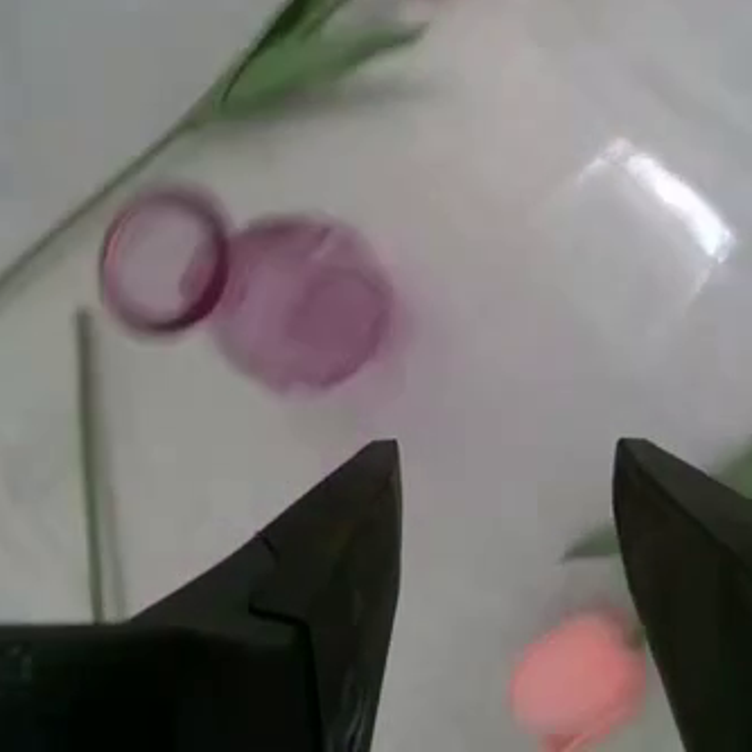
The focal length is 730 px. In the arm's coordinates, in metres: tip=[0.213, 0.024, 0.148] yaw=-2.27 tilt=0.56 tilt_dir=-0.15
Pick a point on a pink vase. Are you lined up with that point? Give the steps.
Pink vase: at (281, 281)
Spot straight below the gripper: (610, 449)
Error right in the image ~ -0.083 m
Error up in the image ~ 0.049 m
Image right, in the arm's axes = (cos(yaw), sin(yaw)) = (cos(-2.27), sin(-2.27)) = (-0.644, -0.765)
Image up, in the arm's axes = (-sin(yaw), cos(yaw)) = (0.765, -0.644)
Move = error right * image right + error up * image up = -0.083 * (-0.644, -0.765) + 0.049 * (0.765, -0.644) = (0.091, 0.032) m
Goal = tip + move = (0.213, 0.024) + (0.091, 0.032) = (0.304, 0.056) m
Distance to move = sqrt(0.091**2 + 0.032**2) = 0.096 m
Lined up (within 0.02 m)? 0.096 >= 0.02, so no
